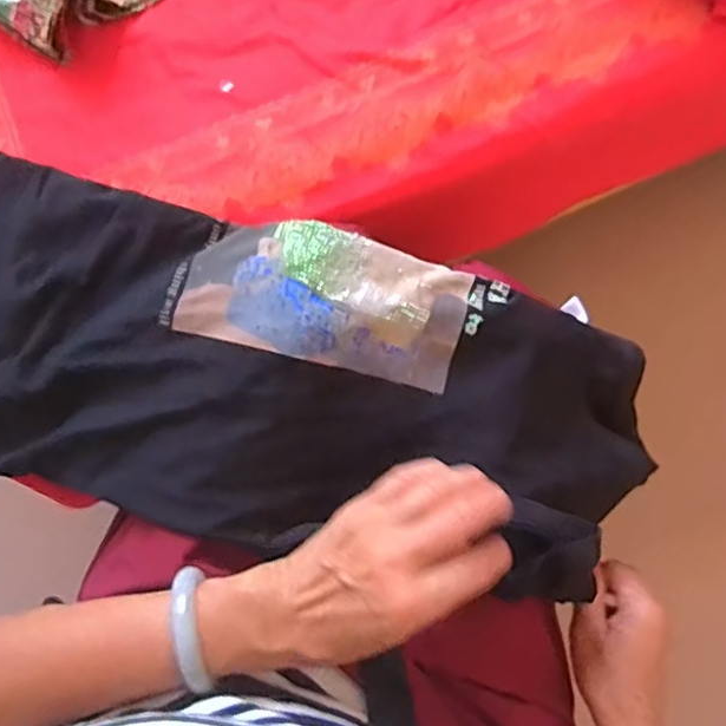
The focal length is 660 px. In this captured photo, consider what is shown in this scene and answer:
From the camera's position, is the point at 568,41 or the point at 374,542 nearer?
the point at 374,542

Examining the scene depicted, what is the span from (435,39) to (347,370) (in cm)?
26.1

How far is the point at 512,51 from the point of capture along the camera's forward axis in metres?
0.48

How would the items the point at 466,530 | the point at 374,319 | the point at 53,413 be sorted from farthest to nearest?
the point at 53,413 > the point at 374,319 > the point at 466,530

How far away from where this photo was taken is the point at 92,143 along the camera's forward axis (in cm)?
48.7

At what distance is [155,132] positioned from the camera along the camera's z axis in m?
0.48

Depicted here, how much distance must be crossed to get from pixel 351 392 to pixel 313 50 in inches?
10.28

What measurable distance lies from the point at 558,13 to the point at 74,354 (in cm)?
42.8

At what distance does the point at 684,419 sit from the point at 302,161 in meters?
0.95

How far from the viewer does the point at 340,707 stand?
385 mm

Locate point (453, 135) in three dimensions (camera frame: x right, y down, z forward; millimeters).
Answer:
(67, -167, 478)

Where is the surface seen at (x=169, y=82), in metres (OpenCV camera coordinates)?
(-0.145, -0.212, 0.498)

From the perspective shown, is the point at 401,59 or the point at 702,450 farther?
the point at 702,450

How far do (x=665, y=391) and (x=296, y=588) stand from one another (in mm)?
1004

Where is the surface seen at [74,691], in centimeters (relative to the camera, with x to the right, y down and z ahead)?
(-14.2, 16.2, 33.8)

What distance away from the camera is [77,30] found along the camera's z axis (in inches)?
19.61

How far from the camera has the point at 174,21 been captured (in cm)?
50.9

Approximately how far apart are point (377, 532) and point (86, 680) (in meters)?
0.16

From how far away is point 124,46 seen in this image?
50.6cm

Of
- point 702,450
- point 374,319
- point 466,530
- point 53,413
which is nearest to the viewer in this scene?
point 466,530

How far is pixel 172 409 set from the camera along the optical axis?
43.4 cm

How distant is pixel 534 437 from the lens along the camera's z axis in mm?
429

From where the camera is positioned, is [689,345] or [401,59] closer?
[401,59]
